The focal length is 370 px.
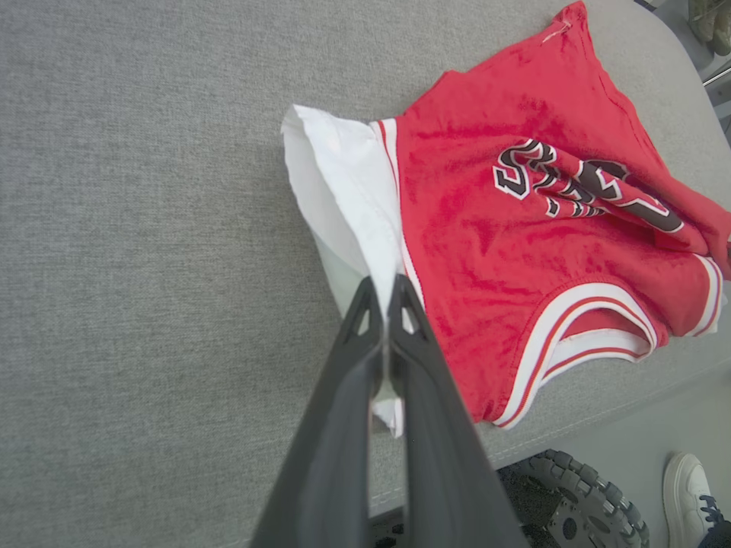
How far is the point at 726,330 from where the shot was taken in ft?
1.163

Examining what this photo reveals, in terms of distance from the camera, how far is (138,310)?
157 millimetres

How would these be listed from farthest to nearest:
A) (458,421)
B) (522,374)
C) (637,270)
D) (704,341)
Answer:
(704,341)
(637,270)
(522,374)
(458,421)

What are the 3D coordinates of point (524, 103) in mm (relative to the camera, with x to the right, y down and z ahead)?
(110, -119, 250)

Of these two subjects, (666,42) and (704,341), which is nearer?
(704,341)

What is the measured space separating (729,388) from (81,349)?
1.526 m

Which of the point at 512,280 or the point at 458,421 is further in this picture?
the point at 512,280

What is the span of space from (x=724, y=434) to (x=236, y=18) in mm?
1459

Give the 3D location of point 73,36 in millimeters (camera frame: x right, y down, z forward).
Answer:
(-133, -108, 161)

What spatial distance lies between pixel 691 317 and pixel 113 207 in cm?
39.8

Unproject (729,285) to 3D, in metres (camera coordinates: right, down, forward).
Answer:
(0.388, 0.012, 0.377)

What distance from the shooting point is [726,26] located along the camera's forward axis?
68.24 inches

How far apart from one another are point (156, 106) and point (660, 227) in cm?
33.6

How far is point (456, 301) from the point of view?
21.4 centimetres

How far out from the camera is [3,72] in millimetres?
149

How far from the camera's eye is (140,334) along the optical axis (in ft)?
0.515

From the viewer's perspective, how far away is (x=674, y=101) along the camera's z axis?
399 millimetres

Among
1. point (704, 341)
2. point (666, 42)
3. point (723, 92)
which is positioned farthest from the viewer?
point (723, 92)

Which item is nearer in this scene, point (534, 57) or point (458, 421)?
point (458, 421)

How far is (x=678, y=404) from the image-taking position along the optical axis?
3.040 feet

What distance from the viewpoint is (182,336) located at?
0.534 feet

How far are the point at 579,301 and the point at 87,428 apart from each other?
279 mm

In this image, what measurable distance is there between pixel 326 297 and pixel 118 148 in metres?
0.115
